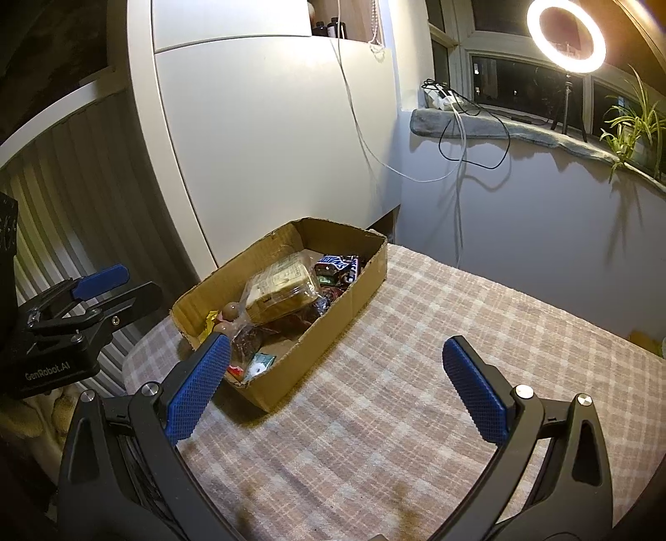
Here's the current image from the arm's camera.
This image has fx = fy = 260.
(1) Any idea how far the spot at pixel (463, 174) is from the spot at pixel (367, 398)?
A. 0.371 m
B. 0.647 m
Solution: B. 0.647 m
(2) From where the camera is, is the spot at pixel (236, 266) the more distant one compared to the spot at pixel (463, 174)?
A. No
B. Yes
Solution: A. No
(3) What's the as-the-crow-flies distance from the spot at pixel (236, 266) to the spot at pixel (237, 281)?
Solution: 0.022 m
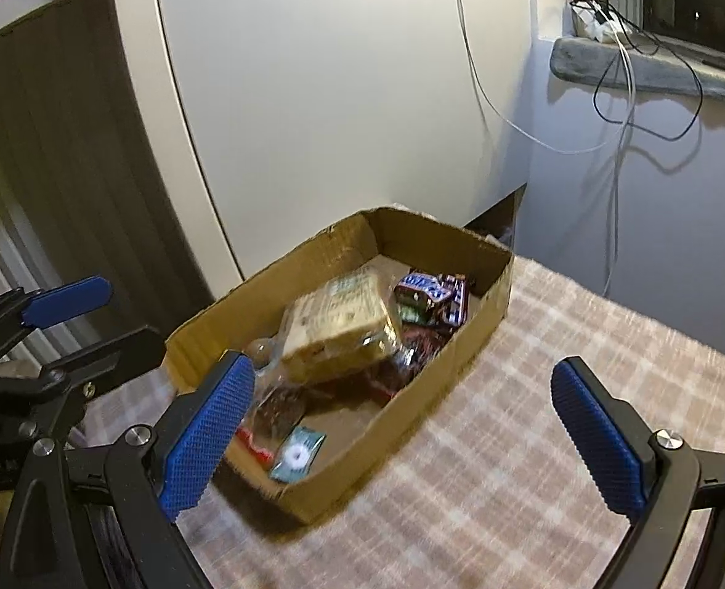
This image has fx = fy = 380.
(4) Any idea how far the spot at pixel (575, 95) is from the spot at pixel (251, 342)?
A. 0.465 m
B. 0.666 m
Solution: B. 0.666 m
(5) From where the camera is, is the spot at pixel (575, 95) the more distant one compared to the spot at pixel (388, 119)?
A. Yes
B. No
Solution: A. Yes
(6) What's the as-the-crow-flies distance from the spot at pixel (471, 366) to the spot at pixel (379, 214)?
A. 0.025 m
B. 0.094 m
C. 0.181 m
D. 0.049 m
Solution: C. 0.181 m
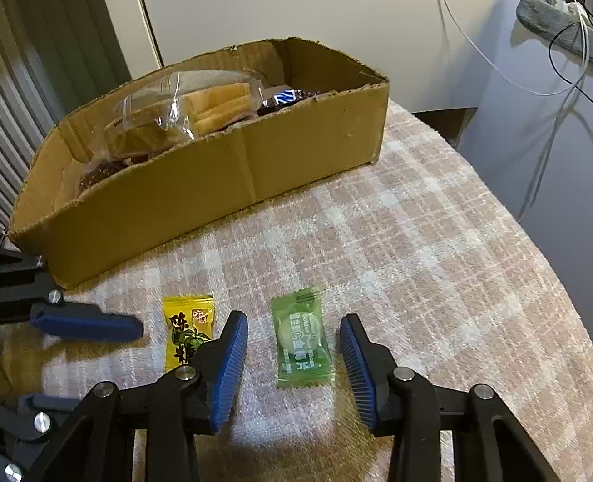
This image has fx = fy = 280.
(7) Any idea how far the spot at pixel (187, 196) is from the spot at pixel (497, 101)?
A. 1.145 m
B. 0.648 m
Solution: B. 0.648 m
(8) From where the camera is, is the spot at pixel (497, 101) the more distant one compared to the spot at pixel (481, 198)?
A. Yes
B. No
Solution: A. Yes
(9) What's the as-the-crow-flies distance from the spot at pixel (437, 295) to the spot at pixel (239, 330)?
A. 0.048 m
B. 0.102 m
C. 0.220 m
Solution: B. 0.102 m
